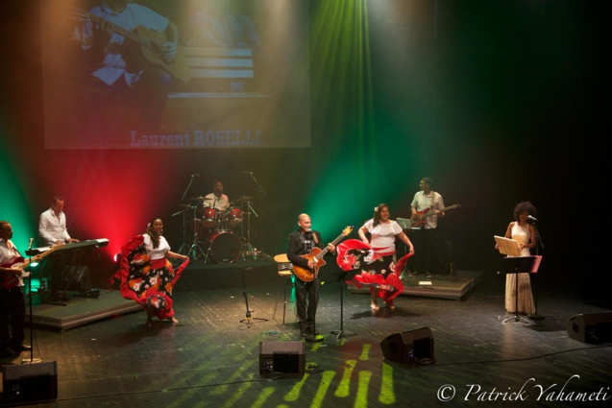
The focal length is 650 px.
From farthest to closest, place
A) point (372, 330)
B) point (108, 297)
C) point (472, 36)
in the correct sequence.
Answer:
point (472, 36)
point (108, 297)
point (372, 330)

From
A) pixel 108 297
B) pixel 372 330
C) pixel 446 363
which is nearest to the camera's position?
pixel 446 363

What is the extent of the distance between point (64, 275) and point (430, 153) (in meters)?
7.90

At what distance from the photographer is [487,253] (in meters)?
13.7

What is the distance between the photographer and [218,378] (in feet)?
21.8

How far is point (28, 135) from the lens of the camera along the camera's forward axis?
12.2 m

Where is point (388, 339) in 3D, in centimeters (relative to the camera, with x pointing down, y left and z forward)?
(149, -91, 713)

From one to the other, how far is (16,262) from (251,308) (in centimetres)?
372

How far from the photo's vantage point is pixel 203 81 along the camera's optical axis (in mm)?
12492

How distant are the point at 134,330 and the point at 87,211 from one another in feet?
15.6

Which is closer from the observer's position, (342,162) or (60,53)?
(60,53)

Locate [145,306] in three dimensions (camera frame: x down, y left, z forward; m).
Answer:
(1.42, 2.21, 8.90)

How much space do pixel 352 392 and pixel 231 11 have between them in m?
8.68

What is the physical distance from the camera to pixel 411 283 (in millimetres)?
11086

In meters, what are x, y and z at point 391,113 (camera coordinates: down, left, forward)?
(-1.97, -1.87, 14.10)

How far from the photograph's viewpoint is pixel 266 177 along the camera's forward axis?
45.6ft

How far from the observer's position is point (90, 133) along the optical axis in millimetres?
11922

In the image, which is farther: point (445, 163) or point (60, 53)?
point (445, 163)

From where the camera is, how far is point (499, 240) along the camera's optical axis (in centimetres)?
898

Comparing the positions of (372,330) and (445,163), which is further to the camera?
(445,163)

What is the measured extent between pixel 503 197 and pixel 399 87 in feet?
10.6

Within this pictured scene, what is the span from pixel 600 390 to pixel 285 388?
2.99 m

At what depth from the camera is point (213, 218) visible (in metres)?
12.1
